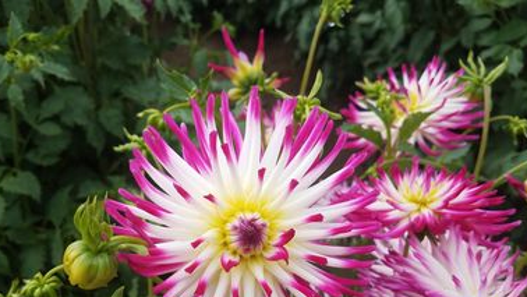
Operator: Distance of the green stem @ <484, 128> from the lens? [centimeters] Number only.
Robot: 80.0
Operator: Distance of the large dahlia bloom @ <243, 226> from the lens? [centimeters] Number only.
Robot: 57.3
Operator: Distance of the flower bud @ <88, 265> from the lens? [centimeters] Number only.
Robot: 58.5
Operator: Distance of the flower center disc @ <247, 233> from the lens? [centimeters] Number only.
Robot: 57.4
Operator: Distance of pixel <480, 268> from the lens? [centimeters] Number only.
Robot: 63.4
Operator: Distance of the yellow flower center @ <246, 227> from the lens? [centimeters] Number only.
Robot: 57.3
